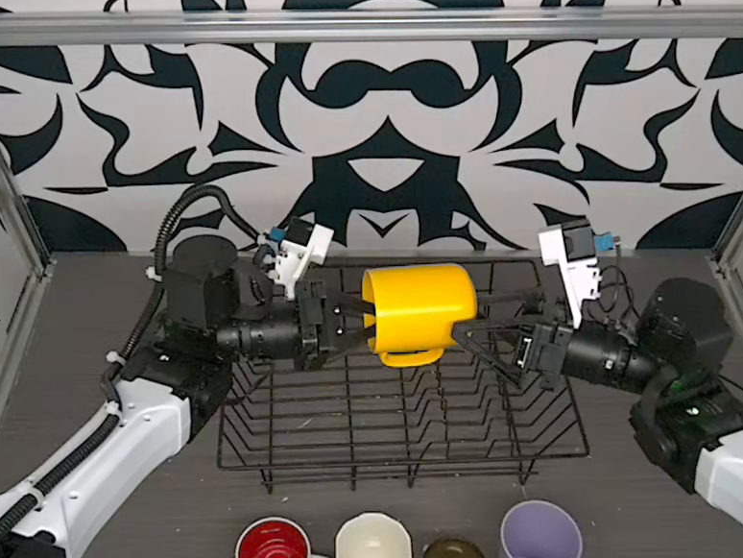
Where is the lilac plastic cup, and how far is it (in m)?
(539, 538), 0.814 m
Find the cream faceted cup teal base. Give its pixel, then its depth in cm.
(374, 555), 87.8 cm
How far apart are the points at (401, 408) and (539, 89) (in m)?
0.502
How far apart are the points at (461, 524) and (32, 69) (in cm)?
85.6
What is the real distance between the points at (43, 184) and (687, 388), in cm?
98.1
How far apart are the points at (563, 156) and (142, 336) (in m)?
0.766
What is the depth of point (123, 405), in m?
0.573
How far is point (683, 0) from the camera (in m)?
0.952
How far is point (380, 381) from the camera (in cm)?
105.1
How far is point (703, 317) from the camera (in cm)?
58.4
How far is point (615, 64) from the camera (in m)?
1.017
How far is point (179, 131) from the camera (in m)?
1.095
